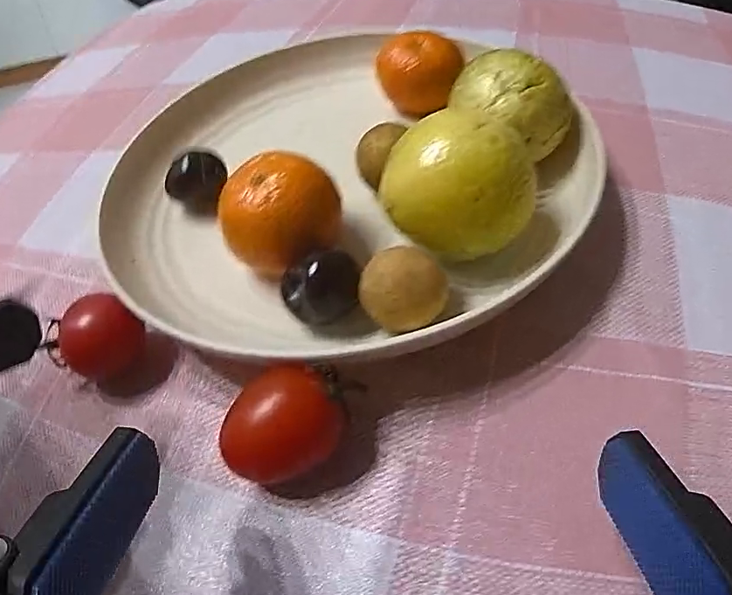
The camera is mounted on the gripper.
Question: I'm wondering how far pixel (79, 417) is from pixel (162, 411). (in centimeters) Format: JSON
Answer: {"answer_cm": 3.4}

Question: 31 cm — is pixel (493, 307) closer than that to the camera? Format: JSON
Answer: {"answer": true}

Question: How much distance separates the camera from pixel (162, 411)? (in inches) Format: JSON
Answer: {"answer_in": 6.4}

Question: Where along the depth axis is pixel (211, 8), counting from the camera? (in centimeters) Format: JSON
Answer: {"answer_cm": 41.0}

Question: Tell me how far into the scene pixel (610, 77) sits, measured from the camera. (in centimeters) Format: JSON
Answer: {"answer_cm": 25.6}

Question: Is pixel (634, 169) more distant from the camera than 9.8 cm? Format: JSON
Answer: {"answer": true}

